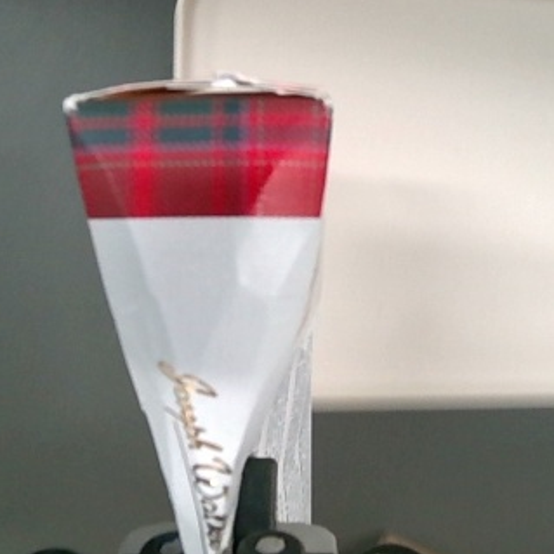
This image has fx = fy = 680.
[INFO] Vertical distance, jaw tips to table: 9.8 in.
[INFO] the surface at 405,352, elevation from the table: 0.0 in.
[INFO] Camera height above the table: 15.7 in.
